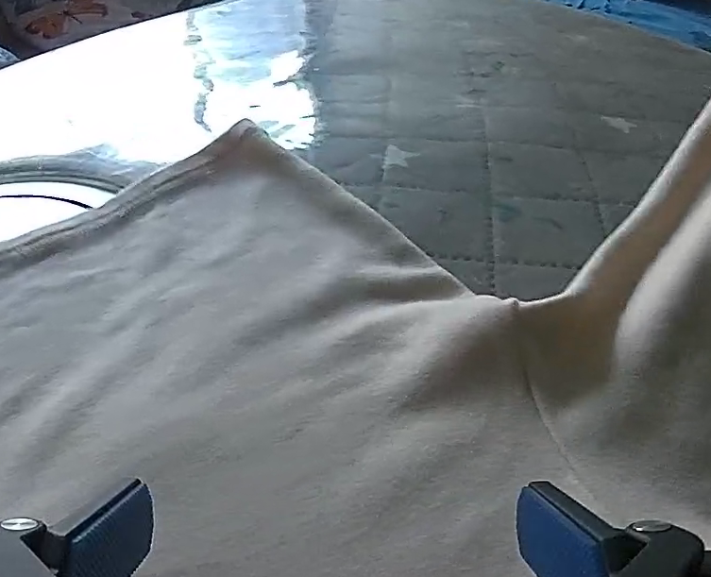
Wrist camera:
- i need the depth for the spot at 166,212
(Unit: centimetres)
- 31.7 cm
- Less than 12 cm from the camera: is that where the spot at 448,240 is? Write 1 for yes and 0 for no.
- 0
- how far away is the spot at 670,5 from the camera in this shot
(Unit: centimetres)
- 179.9 cm
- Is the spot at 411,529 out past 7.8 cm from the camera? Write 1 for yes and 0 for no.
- 1
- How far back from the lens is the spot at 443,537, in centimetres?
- 17.5 cm
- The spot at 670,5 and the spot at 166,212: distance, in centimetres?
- 197.1 cm
